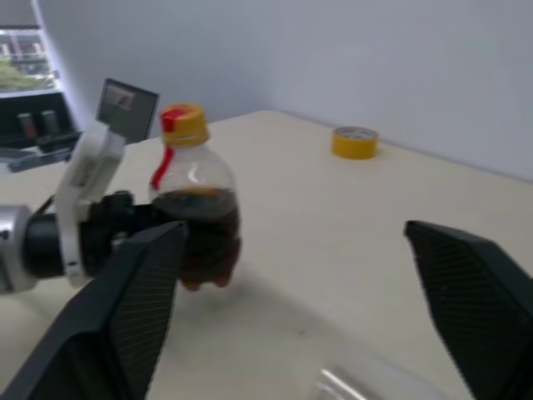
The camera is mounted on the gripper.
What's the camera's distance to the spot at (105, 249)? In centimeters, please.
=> 22.9 centimeters.
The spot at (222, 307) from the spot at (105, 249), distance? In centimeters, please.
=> 14.0 centimeters.
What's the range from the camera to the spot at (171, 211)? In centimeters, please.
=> 24.0 centimeters.
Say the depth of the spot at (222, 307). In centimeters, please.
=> 32.6 centimeters.
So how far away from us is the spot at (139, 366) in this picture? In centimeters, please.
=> 6.8 centimeters.
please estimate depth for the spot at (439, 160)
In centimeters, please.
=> 65.8 centimeters.
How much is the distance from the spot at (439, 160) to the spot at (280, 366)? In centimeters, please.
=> 56.3 centimeters.
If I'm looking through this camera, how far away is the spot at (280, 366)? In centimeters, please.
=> 26.9 centimeters.
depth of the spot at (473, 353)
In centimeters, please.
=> 7.1 centimeters.
